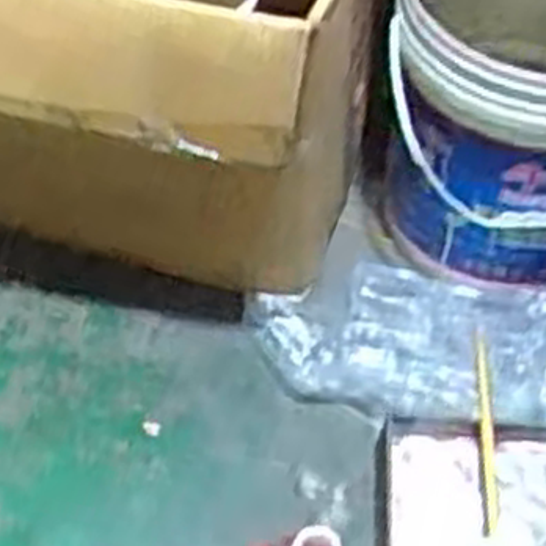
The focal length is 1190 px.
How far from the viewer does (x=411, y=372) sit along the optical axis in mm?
1047

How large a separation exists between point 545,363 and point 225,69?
37.4cm

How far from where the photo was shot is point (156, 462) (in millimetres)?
1027

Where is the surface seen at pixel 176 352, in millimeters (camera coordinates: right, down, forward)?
(-90, 74, 1111)

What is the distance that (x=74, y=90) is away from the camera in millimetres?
923

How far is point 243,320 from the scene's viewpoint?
113.1 centimetres

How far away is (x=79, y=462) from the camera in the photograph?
101.7 cm

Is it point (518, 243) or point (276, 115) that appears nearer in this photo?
point (276, 115)

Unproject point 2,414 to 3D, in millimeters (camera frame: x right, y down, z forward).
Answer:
(-239, 125, 1038)

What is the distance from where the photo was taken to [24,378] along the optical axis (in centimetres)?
107.4

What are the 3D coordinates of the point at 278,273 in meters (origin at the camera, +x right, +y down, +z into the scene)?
(0.005, 0.001, 1.119)

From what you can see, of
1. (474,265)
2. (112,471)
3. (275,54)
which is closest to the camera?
(275,54)

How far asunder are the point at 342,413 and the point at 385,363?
0.06 metres

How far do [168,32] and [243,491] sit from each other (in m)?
0.39

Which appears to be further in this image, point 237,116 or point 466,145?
point 466,145

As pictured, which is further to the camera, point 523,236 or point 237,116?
point 523,236

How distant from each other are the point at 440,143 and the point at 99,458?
0.40 meters

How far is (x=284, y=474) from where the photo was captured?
3.381 feet

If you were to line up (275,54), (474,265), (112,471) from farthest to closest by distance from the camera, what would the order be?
(474,265) > (112,471) > (275,54)

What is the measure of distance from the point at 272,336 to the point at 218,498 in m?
0.18

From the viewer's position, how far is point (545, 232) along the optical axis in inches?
42.72

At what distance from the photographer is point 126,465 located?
3.356ft

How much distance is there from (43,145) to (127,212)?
10.3cm
